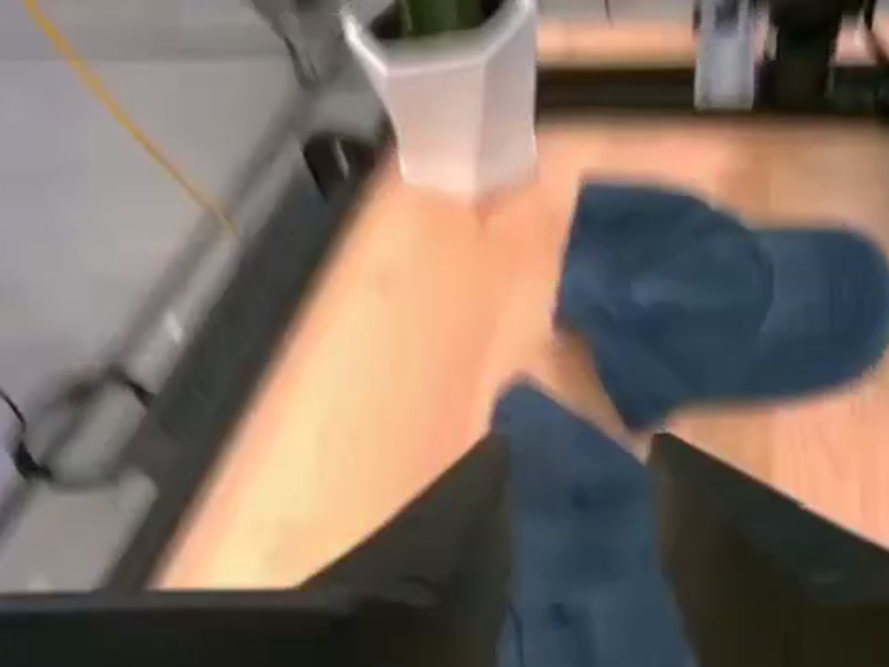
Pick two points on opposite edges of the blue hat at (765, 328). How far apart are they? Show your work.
Physical span ≈ 20.2 cm
Edges: (560, 294), (883, 348)
Span in the image = sqrt((883 - 560)^2 + (348 - 294)^2) = 327 px
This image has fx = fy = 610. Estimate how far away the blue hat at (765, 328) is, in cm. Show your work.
Distance from the camera = focal length * physical span / span in the image = 610 * 20.2 / 327 = 37.7 cm
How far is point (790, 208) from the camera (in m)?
0.474
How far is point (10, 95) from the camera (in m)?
2.875
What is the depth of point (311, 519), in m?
0.373
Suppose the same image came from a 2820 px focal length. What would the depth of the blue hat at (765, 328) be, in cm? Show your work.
Distance from the camera = focal length * physical span / span in the image = 2820 * 20.2 / 327 = 174.2 cm
